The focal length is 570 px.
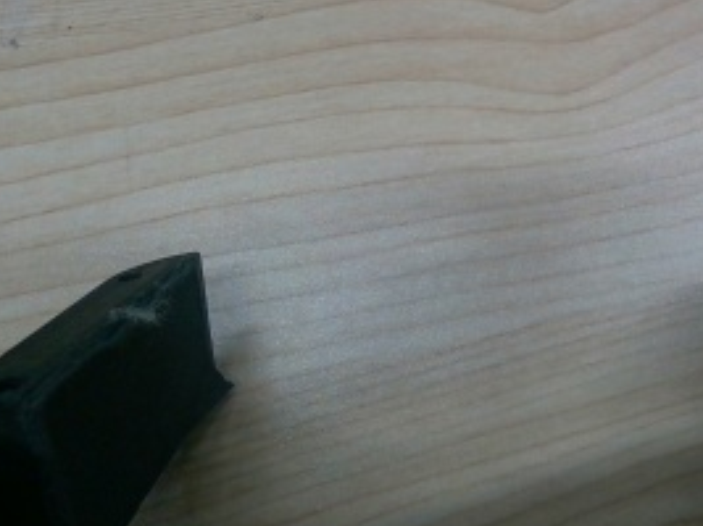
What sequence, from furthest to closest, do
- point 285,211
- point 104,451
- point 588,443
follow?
point 285,211
point 588,443
point 104,451

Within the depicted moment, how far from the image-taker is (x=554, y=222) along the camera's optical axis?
4.15 inches

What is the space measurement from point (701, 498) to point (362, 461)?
0.054 meters

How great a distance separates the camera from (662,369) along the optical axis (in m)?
0.092

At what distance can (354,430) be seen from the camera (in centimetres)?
9.5

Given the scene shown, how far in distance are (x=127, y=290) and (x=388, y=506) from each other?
5.0cm

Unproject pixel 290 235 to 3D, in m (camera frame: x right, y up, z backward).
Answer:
(-0.011, 0.005, -0.111)

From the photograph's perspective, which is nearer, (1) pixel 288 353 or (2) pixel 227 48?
(1) pixel 288 353

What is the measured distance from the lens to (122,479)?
7.0 centimetres

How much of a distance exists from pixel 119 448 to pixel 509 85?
0.099 metres

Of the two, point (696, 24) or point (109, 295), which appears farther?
point (696, 24)

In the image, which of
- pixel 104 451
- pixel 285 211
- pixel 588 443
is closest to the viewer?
pixel 104 451

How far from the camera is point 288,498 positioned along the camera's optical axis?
3.62 inches

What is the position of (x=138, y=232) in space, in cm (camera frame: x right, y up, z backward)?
(-4.0, 0.6, -11.5)

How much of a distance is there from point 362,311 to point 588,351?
1.59 inches

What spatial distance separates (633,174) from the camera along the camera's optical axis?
108mm

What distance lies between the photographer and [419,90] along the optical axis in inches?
4.80

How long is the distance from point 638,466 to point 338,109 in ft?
0.291

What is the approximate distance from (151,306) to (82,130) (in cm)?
6.8

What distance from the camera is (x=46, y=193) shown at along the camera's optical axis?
0.121 m

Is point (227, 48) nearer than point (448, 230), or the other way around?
point (448, 230)

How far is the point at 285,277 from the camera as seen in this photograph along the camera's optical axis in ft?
0.353

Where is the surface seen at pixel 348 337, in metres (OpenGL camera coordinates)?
(0.000, -0.013, -0.101)
